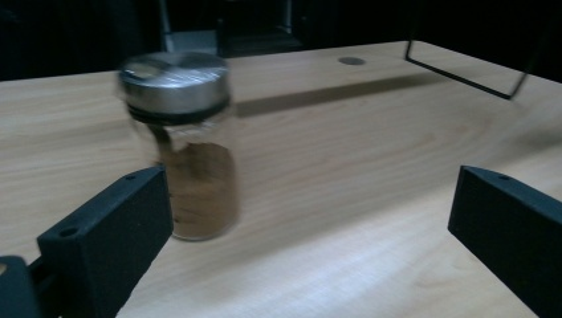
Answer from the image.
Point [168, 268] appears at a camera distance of 7.1 in.
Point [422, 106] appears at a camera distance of 16.4 in.
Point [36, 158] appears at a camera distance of 10.7 in.
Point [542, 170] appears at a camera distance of 11.6 in.
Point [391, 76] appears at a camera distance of 20.8 in.
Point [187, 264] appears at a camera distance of 7.3 in.
